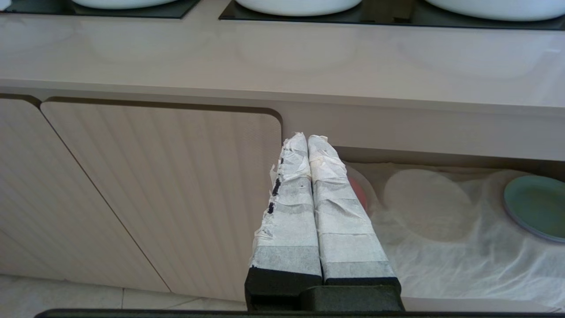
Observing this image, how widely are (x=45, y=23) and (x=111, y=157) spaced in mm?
339

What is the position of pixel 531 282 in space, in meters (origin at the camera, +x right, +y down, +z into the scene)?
(0.641, 0.309, 0.746)

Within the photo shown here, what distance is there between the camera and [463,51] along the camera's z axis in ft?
1.692

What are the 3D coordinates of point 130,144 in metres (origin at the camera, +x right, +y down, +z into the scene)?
(-0.275, -0.033, 0.517)

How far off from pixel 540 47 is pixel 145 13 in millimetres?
799

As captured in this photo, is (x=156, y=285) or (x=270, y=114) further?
(x=156, y=285)

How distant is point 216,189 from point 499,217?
0.747 metres

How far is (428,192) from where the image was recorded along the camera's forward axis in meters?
0.842

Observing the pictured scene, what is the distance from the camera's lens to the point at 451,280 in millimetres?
774

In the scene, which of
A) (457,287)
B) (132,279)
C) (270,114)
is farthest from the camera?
(132,279)

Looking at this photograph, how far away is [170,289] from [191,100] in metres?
0.846

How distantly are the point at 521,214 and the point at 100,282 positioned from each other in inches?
54.80

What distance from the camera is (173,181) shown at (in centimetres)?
58.0

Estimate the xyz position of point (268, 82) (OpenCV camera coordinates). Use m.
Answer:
(-0.023, -0.120, 0.435)

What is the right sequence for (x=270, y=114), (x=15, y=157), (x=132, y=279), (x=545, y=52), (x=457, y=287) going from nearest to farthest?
(x=270, y=114) → (x=545, y=52) → (x=15, y=157) → (x=457, y=287) → (x=132, y=279)

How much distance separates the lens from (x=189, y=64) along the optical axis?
18.80 inches

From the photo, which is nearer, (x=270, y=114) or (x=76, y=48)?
(x=270, y=114)

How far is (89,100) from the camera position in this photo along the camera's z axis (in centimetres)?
46.4

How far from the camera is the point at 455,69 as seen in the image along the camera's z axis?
0.471 m

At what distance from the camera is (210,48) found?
0.522 metres

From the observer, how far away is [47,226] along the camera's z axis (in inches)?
30.97

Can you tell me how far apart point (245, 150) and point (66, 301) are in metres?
1.122

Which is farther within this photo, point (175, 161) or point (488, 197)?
point (488, 197)
